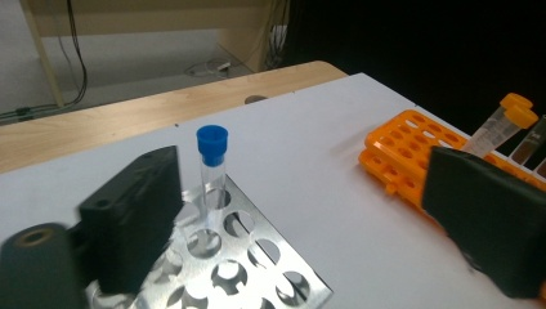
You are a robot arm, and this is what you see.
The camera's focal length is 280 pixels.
[request] How far does the metal rack at 258,256 lie from the point of view of this shot (millimeters)? No need to be exact.
[reply] 155
[request] Depth-wise, which is further back, point 292,149 or point 376,240?
[reply] point 292,149
[request] Quick one: depth of point 518,290 (millimeters)? No need to be exact.
[reply] 67
[request] How far does the camera sit from point 392,246 (millimeters)? No need to be exact.
[reply] 267
